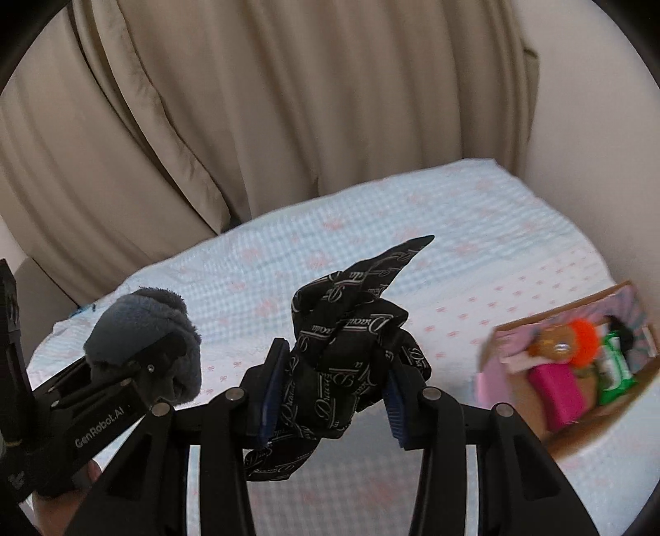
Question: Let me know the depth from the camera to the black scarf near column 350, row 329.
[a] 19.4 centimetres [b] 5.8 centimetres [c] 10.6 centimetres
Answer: [c]

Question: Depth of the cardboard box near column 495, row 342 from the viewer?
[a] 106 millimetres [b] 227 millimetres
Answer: [b]

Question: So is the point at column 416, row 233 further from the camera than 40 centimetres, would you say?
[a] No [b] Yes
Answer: [b]

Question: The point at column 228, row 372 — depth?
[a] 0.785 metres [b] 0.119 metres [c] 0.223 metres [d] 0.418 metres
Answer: [d]

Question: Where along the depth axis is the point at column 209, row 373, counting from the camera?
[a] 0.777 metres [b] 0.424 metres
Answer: [b]

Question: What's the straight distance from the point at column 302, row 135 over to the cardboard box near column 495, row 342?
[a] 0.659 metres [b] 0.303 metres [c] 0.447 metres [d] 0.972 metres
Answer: [a]

